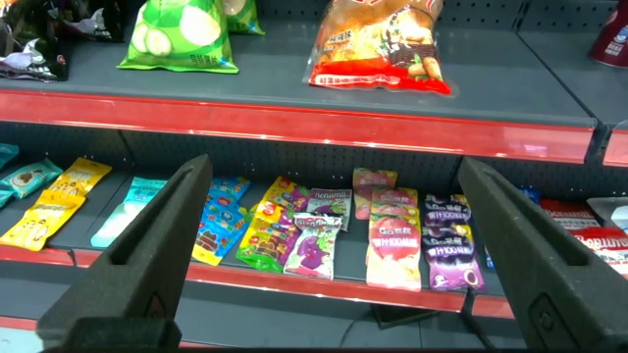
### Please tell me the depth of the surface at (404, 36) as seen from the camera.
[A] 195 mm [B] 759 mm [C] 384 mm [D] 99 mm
[C] 384 mm

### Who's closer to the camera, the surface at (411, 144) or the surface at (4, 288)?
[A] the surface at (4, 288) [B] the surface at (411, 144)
[B] the surface at (411, 144)

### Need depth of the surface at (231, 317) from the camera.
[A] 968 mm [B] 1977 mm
[A] 968 mm

